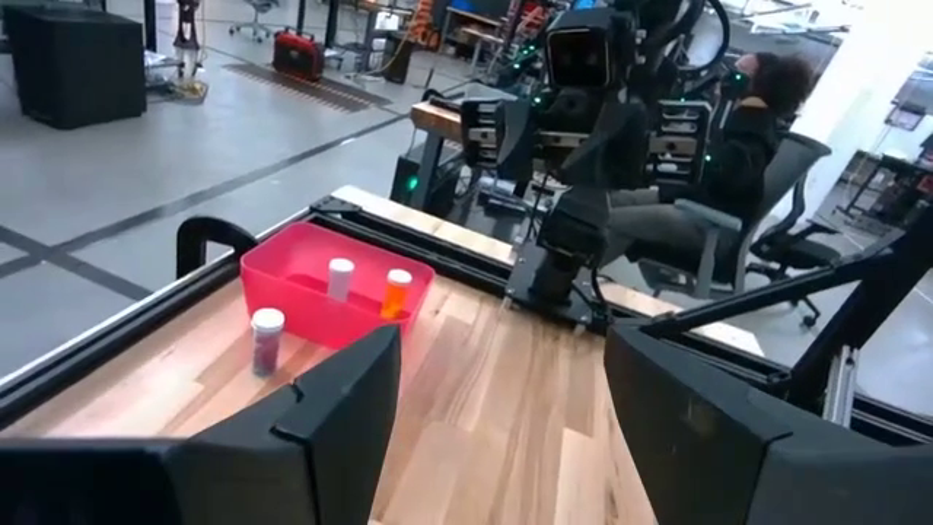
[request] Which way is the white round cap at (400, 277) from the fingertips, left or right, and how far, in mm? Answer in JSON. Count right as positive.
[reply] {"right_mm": -91}
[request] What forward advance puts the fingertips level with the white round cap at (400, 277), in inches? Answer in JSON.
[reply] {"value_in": 16}
